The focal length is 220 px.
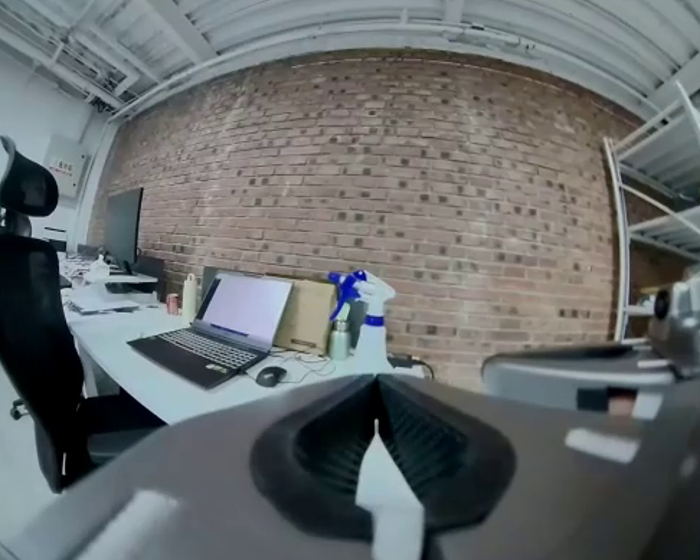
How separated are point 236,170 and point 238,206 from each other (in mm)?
224

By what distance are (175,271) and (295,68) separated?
4.826 ft

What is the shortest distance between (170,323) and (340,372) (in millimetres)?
687

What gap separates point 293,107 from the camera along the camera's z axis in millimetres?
1006

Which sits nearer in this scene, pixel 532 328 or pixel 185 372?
pixel 185 372

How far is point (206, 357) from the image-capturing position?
511 mm

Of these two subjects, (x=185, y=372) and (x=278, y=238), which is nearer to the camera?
(x=185, y=372)

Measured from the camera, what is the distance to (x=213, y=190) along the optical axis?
1088mm

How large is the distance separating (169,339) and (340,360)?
540 mm

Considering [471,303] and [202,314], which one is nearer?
[202,314]

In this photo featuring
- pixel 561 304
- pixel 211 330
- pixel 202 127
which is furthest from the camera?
pixel 202 127

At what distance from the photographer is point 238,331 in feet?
2.178

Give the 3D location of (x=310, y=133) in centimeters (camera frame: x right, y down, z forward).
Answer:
(-21.6, -75.6, 98.1)

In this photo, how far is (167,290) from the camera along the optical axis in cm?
114.4

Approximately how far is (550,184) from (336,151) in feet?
3.543

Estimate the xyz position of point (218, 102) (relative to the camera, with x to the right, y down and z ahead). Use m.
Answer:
(-0.945, -1.209, 1.123)

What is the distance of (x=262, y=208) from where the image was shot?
101.9 centimetres

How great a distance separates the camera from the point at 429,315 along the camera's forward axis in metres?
0.862

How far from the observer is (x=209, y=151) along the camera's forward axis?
1110mm

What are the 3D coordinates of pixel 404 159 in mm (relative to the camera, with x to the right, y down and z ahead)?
(243, -556, 890)

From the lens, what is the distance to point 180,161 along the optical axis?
116.3 centimetres

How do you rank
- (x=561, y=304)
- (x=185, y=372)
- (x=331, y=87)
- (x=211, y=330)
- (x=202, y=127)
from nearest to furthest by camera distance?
(x=185, y=372) < (x=211, y=330) < (x=561, y=304) < (x=331, y=87) < (x=202, y=127)

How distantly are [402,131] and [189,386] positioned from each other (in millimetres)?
1221
